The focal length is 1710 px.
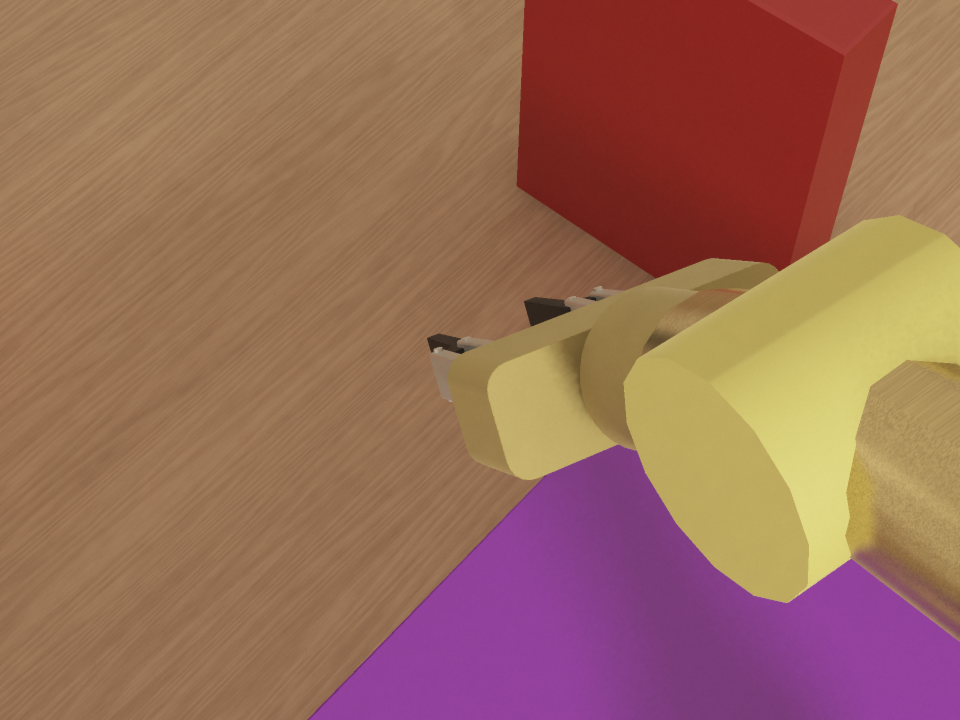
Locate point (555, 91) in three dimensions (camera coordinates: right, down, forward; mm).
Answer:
(91, -322, 2048)

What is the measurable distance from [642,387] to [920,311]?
9.8 centimetres

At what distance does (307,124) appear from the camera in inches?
90.92

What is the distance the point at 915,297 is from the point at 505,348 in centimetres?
19.4

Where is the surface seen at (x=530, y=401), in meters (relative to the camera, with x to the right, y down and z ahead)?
(0.021, 0.017, 0.693)

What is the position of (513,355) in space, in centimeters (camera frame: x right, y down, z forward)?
(1.4, -0.2, 69.3)

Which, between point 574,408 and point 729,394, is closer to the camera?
point 729,394

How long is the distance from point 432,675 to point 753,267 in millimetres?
525

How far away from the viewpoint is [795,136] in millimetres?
1805

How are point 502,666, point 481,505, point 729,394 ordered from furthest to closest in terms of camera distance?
1. point 481,505
2. point 502,666
3. point 729,394

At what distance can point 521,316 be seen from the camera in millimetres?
2133

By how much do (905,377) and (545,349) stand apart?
178 millimetres

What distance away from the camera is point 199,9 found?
243.0 cm

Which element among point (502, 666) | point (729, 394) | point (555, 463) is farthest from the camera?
point (502, 666)

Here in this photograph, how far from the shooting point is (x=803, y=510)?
544 millimetres

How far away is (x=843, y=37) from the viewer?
5.530 ft

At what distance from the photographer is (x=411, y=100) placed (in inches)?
91.97

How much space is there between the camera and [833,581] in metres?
1.209

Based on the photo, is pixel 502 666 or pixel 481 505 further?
pixel 481 505

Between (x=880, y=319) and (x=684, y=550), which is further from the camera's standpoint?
(x=684, y=550)

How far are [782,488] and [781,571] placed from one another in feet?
0.143

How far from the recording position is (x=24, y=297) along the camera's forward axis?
214.2 centimetres

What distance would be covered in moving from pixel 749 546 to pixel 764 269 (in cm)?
18.2
